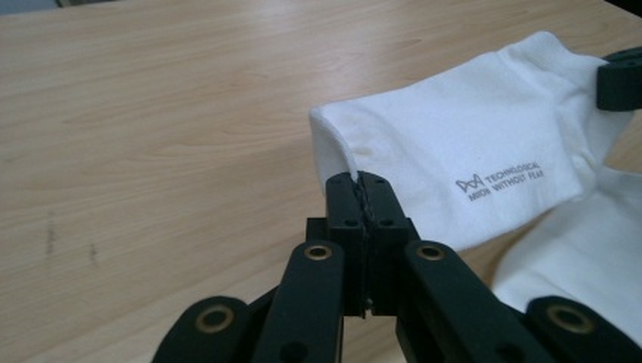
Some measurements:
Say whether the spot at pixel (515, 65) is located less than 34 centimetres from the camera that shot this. Yes.
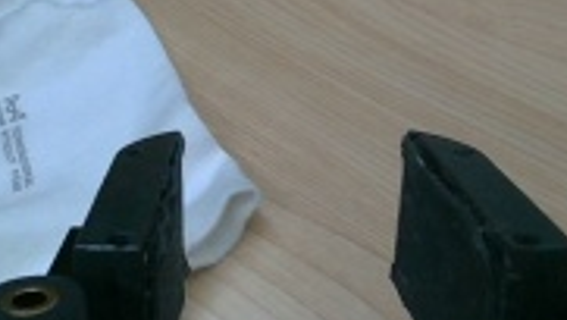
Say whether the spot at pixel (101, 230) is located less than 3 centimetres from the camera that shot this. No.
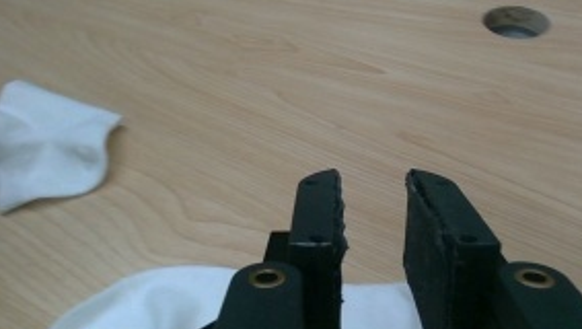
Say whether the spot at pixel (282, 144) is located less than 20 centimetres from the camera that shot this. No.
